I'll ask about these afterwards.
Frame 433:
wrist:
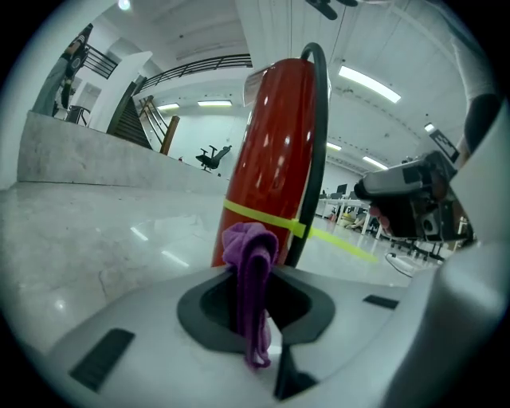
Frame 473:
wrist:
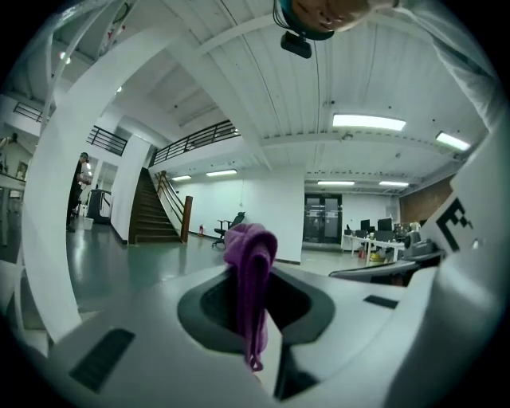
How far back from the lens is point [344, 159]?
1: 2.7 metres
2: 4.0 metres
1
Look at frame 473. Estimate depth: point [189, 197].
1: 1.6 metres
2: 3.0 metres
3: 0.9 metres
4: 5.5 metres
2
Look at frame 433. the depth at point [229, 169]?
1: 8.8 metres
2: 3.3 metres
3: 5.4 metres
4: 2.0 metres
2
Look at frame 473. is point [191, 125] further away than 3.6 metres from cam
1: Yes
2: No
1
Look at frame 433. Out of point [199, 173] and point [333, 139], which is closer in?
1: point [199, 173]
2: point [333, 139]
1
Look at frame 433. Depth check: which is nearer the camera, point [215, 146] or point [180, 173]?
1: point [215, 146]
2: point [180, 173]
2
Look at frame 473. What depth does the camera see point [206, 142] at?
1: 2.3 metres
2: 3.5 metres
2
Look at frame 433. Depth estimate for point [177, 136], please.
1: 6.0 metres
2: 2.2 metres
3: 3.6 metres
3
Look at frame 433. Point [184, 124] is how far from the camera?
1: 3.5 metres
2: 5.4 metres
1
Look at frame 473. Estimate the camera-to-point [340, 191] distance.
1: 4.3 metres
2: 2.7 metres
1
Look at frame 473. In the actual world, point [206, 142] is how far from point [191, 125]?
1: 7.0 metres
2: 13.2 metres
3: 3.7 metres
3
